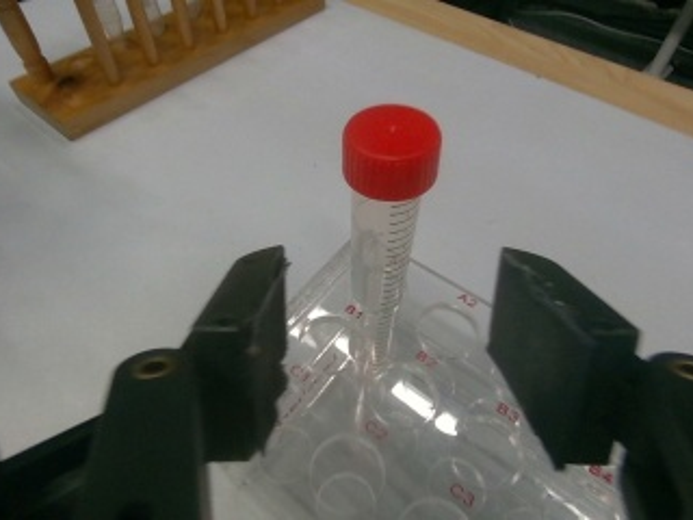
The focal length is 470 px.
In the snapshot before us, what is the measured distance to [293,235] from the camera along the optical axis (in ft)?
0.811

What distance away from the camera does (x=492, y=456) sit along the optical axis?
0.114m

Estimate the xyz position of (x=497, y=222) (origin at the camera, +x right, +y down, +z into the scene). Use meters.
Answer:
(0.081, -0.020, 0.254)

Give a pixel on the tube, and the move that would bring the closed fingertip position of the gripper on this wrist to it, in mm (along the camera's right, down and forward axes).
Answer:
[386,254], offset (2, -8, 5)

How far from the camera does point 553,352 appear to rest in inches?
3.01

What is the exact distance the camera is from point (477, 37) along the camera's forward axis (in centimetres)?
41.4

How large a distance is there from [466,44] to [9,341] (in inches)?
15.44

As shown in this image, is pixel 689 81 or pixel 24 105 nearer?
pixel 24 105

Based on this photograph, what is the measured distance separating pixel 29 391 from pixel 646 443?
0.218 metres

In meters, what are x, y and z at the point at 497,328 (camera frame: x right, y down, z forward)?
(0.031, 0.014, 0.096)

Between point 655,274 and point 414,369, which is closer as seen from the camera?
point 414,369

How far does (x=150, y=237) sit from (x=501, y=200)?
191 mm

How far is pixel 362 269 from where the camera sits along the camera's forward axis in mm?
126

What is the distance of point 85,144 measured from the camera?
29.1 centimetres

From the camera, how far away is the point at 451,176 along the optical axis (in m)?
0.276

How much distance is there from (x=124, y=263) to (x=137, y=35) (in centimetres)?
16.4

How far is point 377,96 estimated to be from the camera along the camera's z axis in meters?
0.324

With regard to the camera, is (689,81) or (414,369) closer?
(414,369)
